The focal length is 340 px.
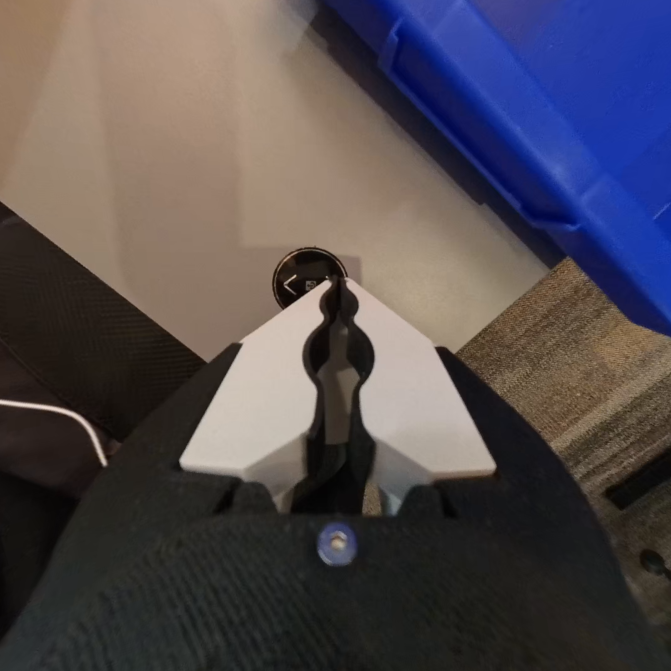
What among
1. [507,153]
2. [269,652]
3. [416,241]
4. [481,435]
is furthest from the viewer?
[416,241]

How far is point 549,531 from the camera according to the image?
57 millimetres

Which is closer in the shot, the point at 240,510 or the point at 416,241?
the point at 240,510

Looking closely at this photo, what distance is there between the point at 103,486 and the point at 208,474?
18 millimetres

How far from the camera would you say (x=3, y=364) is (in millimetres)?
199

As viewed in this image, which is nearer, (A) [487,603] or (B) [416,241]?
(A) [487,603]

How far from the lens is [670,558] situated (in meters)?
1.25

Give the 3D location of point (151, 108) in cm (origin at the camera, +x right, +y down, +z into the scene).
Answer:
(-7.5, -9.3, 13.2)

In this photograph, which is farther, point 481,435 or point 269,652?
point 481,435

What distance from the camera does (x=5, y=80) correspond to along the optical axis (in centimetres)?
12.6

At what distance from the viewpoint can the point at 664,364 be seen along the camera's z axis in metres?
0.96

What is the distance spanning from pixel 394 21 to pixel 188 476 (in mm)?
118

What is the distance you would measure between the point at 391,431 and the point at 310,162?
0.12m

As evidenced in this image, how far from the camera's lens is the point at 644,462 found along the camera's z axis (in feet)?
3.58

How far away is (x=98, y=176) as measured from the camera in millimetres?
140

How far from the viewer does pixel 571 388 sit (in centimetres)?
98.4

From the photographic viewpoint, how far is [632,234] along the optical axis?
101 mm

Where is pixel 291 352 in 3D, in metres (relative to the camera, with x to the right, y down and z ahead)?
(-0.012, 0.004, 0.093)

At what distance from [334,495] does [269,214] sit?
15.0cm

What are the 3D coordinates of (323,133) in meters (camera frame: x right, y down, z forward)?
(-0.005, -0.087, 0.137)

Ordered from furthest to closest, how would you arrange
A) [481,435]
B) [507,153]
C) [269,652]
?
[507,153] → [481,435] → [269,652]

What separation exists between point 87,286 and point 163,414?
0.406ft
